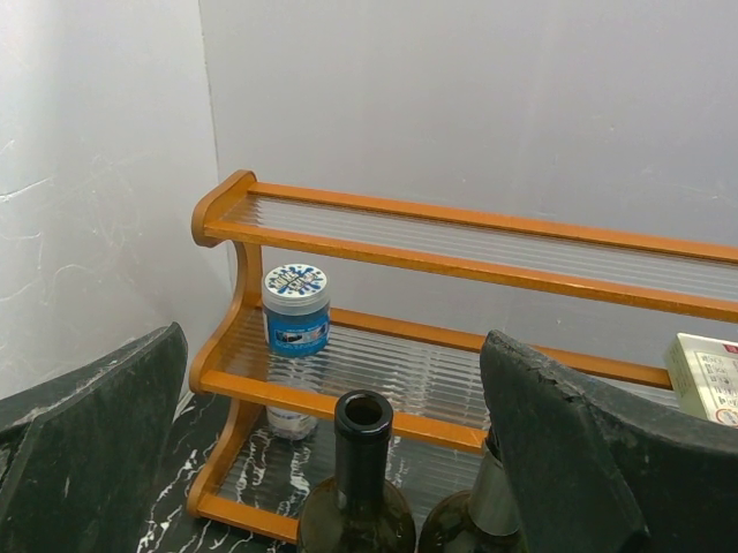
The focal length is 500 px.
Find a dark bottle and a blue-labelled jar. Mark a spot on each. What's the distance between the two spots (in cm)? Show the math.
Dark bottle: at (354, 519), depth ≈ 27.7 cm
Blue-labelled jar: at (296, 282), depth ≈ 46.3 cm
Offset in the image plane ≈ 13.9 cm
Depth offset = 46.3 - 27.7 = 18.6 cm
Distance = √(offset in the image plane² + depth offset²) = √(13.9² + 18.6²) = 23.2 cm
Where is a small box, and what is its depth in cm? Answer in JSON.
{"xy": [717, 385], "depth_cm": 40.4}
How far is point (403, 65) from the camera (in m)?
0.543
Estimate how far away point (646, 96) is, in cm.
49.3
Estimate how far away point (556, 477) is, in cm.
9.9
